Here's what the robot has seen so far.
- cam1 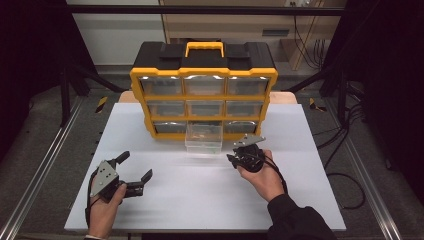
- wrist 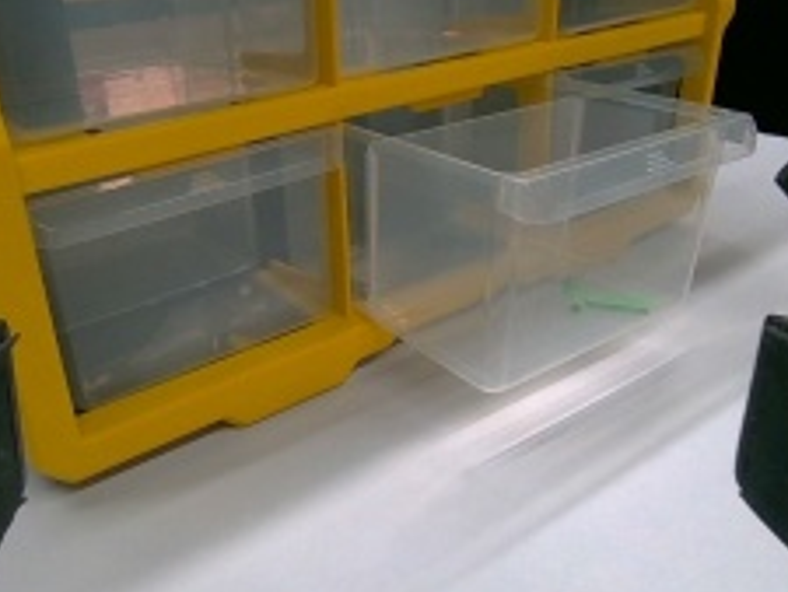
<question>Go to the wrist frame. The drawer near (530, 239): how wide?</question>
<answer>5.3 inches</answer>
